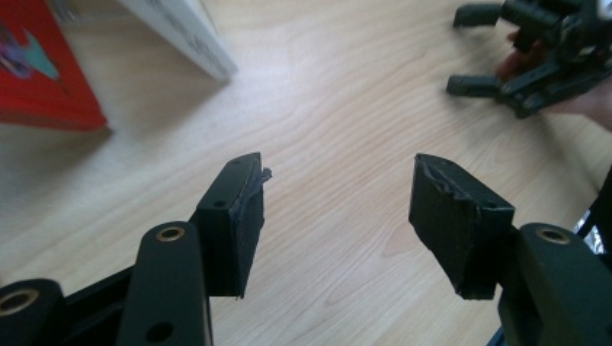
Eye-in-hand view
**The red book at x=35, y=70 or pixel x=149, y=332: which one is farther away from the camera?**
the red book at x=35, y=70

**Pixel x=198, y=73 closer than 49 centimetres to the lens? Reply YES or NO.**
YES

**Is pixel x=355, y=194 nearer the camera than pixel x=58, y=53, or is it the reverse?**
pixel x=58, y=53

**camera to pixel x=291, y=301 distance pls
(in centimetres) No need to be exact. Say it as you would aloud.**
twenty-one centimetres

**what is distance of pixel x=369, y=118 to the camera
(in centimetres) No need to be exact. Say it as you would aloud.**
twenty-six centimetres

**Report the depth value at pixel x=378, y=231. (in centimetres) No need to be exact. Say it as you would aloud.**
twenty-five centimetres

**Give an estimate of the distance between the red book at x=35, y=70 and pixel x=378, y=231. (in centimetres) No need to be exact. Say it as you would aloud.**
twenty-two centimetres

